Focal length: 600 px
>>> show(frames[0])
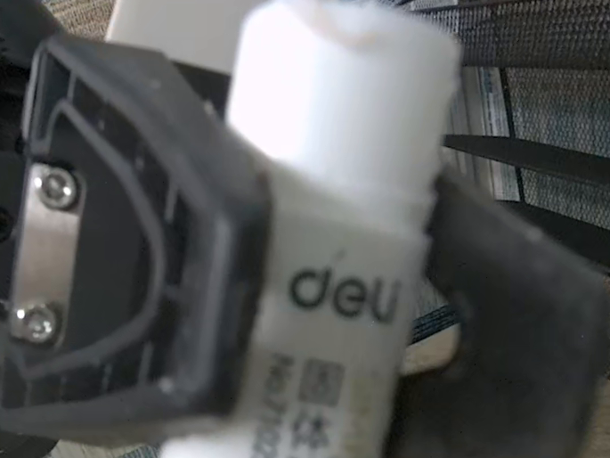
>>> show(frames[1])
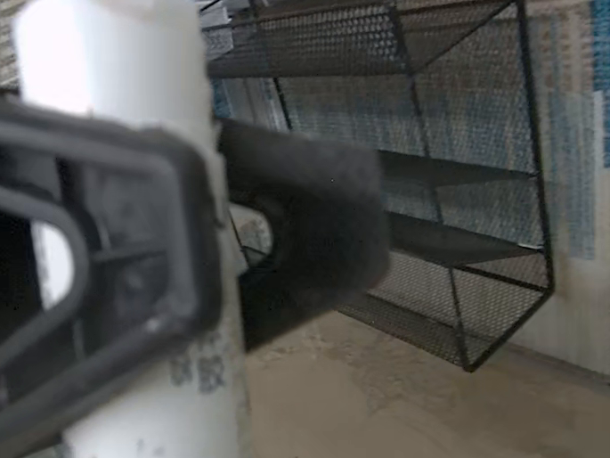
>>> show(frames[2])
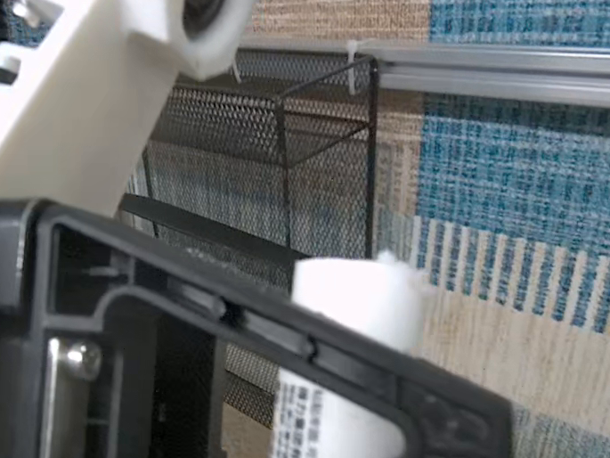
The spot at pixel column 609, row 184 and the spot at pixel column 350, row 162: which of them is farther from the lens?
the spot at pixel column 350, row 162
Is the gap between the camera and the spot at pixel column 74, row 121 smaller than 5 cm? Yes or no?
no
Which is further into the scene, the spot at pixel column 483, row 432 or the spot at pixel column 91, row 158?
the spot at pixel column 91, row 158
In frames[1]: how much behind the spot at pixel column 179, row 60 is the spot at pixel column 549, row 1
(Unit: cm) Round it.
about 46 cm
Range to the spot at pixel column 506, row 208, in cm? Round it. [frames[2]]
about 54 cm
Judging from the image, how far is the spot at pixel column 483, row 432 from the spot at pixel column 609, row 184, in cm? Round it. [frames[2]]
about 45 cm
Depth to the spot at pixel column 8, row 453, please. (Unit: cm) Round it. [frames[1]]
about 6 cm
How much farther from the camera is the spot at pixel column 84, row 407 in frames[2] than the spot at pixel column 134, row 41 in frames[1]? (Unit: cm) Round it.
3 cm
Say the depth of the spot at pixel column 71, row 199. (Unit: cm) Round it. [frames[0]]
about 10 cm
